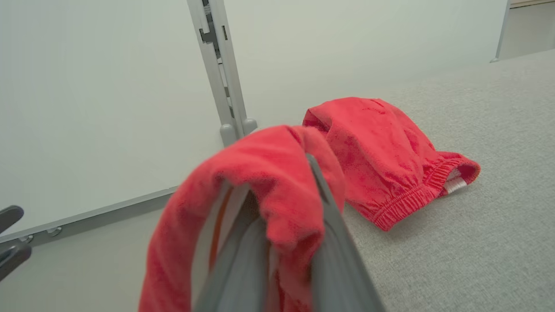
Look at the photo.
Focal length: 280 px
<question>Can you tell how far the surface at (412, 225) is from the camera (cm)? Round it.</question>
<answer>I'd estimate 27 cm.</answer>
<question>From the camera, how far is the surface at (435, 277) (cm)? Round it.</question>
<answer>Approximately 23 cm.</answer>
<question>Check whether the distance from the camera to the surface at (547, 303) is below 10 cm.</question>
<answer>no</answer>
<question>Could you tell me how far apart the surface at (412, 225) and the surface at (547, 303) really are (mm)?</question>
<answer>Around 107 mm, point to point.</answer>
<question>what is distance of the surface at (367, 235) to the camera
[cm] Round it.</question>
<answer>Roughly 28 cm from the viewpoint.</answer>
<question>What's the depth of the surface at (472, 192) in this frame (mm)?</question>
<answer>I'd say 291 mm.</answer>
